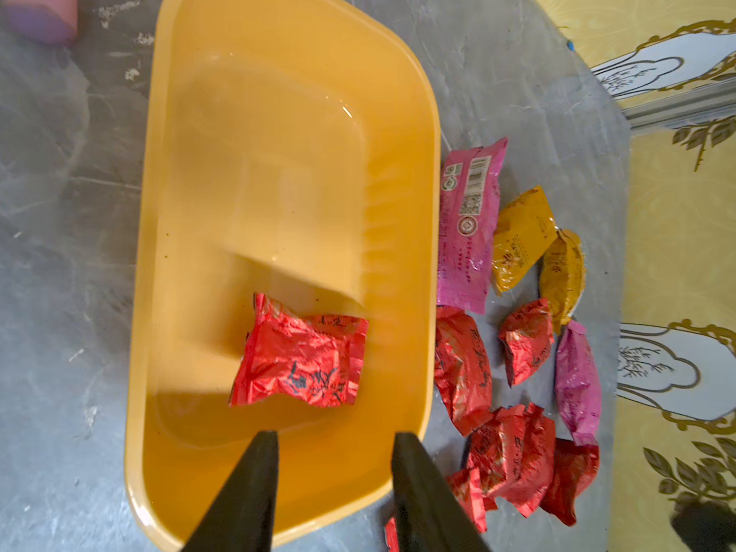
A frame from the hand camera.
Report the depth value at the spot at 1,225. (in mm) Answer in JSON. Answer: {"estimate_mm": 135}
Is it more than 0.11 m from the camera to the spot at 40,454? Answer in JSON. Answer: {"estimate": true}
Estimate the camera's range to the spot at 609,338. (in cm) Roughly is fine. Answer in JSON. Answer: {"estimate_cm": 61}
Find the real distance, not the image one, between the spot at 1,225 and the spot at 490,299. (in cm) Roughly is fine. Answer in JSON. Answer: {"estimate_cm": 39}
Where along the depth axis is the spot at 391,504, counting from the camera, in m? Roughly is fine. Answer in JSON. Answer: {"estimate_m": 0.30}
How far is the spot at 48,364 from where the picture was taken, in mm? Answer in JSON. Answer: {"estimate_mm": 149}
